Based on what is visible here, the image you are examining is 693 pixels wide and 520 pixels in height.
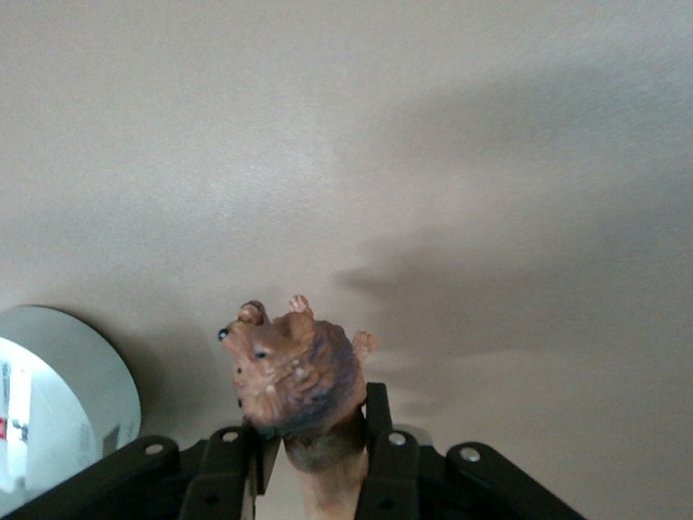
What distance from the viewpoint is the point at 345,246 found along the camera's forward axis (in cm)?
20.8

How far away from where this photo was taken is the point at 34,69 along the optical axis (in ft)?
0.679

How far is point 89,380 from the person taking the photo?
0.722 ft

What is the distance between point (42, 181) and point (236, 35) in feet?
0.430

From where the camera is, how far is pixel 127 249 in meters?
0.225

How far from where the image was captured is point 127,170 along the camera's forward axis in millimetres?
214

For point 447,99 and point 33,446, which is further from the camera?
point 33,446

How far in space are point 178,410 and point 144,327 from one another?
2.12 inches

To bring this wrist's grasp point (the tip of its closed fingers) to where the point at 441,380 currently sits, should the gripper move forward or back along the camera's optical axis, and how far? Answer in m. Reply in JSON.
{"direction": "forward", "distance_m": 0.055}

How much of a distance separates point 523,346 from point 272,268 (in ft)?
0.435

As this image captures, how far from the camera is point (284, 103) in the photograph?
0.639ft

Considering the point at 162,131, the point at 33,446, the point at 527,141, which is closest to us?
the point at 527,141

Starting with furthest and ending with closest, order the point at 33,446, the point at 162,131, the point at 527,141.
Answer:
the point at 33,446
the point at 162,131
the point at 527,141

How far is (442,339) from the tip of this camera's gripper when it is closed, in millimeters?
79

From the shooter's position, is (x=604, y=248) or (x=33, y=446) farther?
(x=33, y=446)

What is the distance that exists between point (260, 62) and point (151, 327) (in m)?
0.153

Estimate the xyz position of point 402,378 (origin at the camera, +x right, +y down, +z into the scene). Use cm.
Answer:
(2.8, 6.0, 22.2)

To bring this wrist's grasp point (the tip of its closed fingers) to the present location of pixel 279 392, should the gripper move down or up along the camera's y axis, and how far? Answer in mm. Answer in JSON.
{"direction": "up", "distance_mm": 31}

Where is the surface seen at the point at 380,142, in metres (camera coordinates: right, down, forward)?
(0.014, -0.056, 0.193)

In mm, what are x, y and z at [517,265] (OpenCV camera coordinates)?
(80, 1, 199)

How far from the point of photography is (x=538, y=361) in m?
0.210

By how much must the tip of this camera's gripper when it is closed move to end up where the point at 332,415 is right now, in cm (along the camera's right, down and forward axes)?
(0.6, -2.2, -5.4)

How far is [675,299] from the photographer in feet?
0.633

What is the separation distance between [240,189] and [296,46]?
71 mm

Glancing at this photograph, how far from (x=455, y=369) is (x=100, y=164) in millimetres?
212

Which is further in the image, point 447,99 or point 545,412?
point 545,412

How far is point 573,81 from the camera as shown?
0.176 meters
